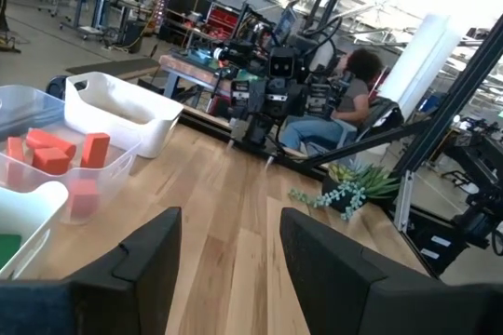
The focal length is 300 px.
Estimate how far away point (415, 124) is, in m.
0.687
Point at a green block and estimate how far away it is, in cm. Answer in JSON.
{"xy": [3, 247], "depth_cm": 26.1}
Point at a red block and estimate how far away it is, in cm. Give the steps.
Pixel: (96, 145)
Opposite edges: (83, 148), (106, 152)
Apparent size = √((106 - 83)² + (152 - 148)²) = 23 px
Physical size ≈ 3.2 cm
Depth = focal length · physical size / apparent size = 300 · 3.2 / 23 = 41.7 cm
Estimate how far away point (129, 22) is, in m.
4.231
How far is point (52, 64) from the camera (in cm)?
347.3
